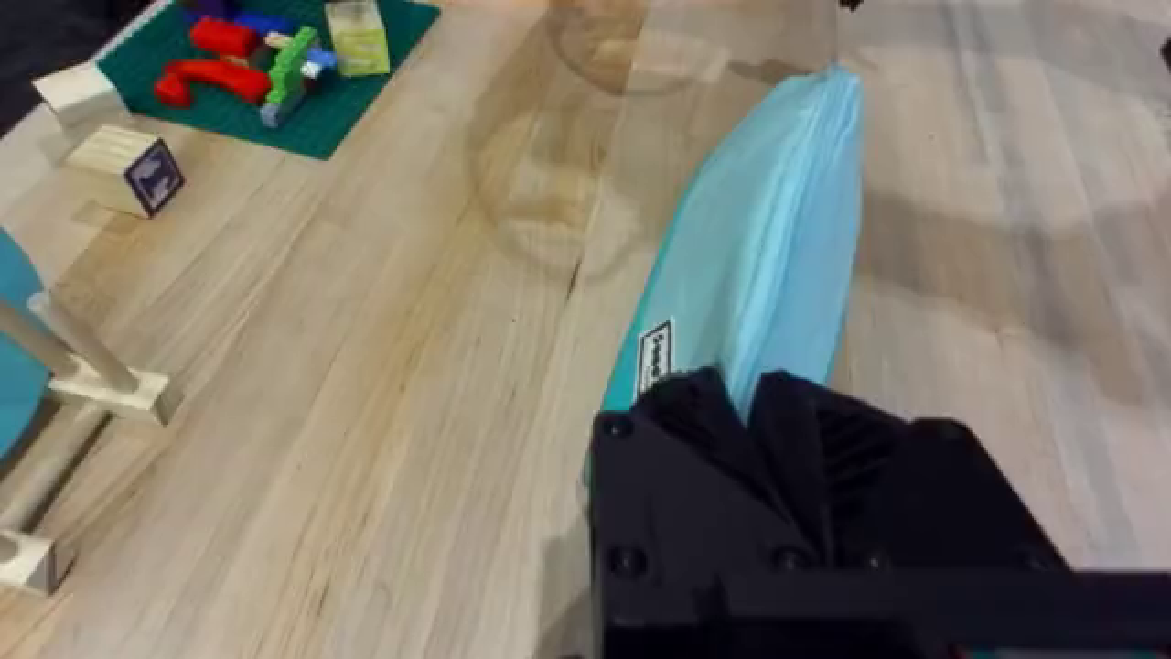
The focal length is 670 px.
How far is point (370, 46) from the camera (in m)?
0.39
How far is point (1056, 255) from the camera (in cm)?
36.3
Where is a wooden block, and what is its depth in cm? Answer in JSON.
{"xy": [123, 167], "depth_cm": 30.9}
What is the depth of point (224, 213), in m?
0.34
